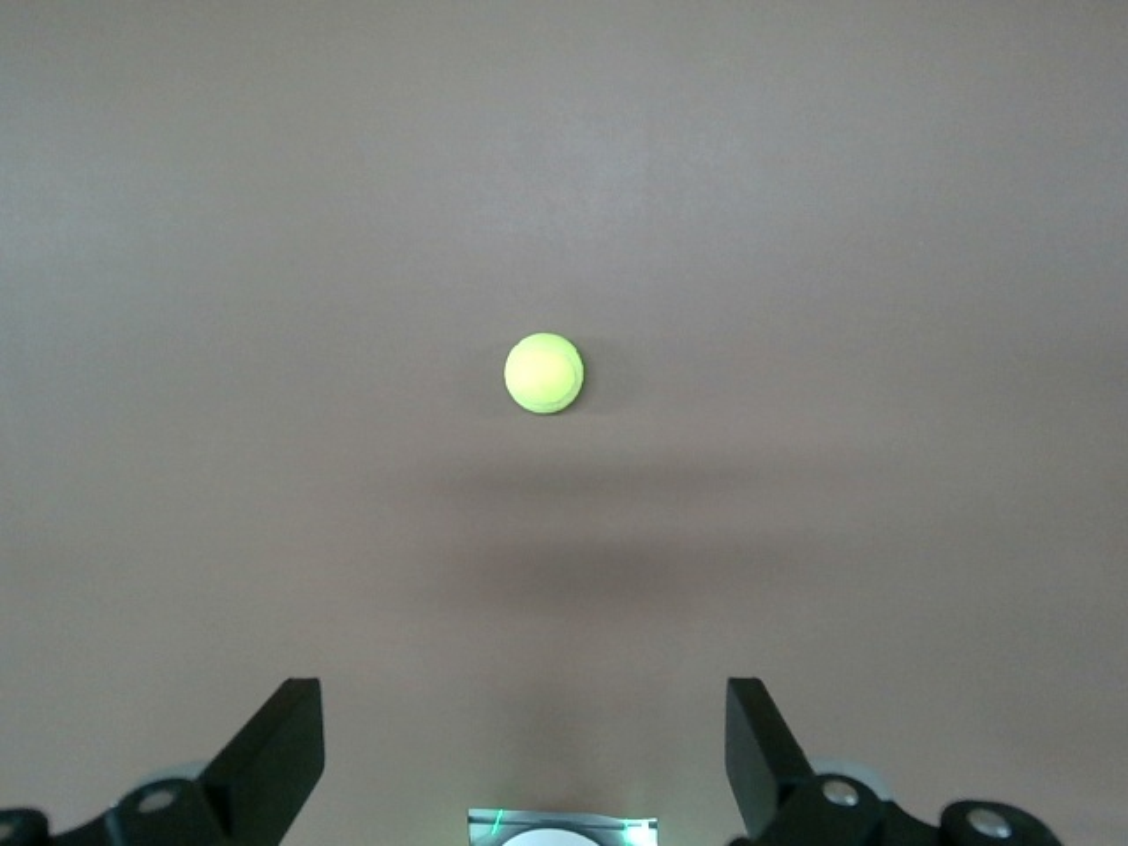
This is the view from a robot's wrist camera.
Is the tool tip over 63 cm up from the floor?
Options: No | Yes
No

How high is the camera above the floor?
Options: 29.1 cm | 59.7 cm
59.7 cm

